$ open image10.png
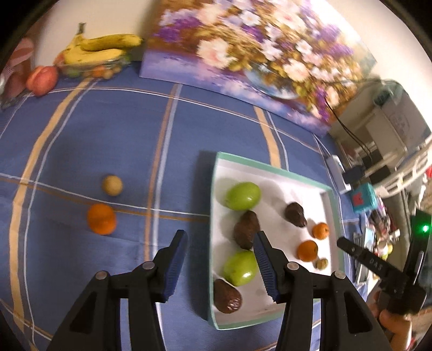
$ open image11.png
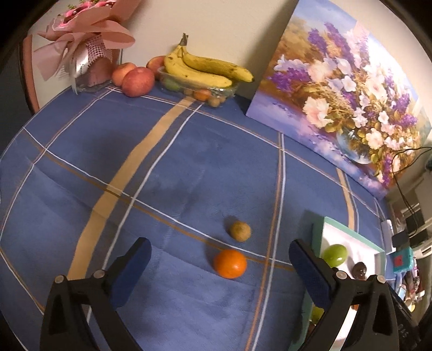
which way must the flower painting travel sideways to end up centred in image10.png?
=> Left.
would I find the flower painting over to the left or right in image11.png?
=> Right.
